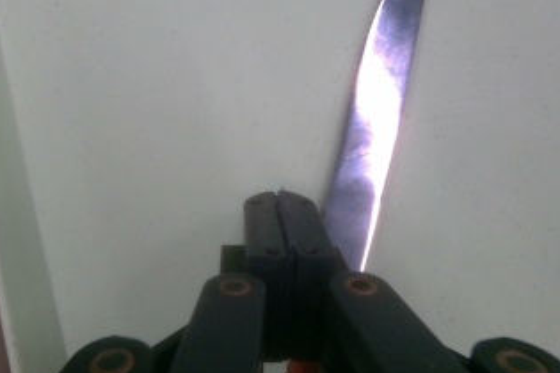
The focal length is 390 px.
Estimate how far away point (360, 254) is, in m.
0.11
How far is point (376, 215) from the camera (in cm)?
10.9
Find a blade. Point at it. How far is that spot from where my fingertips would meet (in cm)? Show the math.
Where the fingertips would meet: pixel (271, 219), depth ~ 11.2 cm
Blade: pixel (372, 118), depth ~ 11.1 cm
Forward = object depth - fingertip depth = 11.1 - 11.2 = -0.1 cm
Right of the fingertips ~ 2.9 cm
Down from the fingertips ~ -2.9 cm
Straight-line distance = sqrt(forward**2 + right**2 + down**2) = sqrt((-0.1)**2 + 2.9**2 + (-2.9)**2) = 4.1 cm
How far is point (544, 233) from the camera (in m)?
0.10
